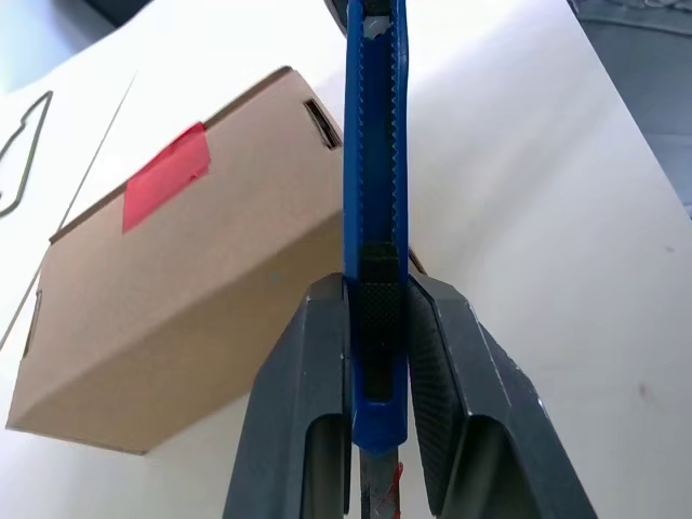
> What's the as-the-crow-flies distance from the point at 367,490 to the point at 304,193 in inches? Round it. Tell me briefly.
approx 3 inches
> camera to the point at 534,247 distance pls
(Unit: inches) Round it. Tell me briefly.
Close to 7 inches.
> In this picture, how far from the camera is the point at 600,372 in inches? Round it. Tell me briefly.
Approximately 5 inches.
